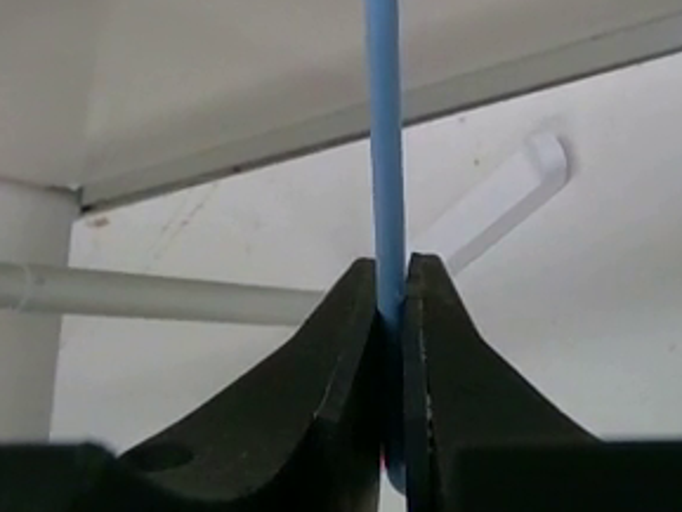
Give me the depth of the surface at (661,112). Round it. Answer: 50 cm
For this image, determine the depth of the surface at (569,100). Round it. Answer: 55 cm
What is the true 3D distance from the surface at (661,112) to the surface at (409,142)? Round it. Answer: 19 cm
Give me the depth of the surface at (253,31). Round it. Answer: 56 cm
Could you estimate how far the surface at (378,355) is from the camera? Round it. Answer: 10 cm
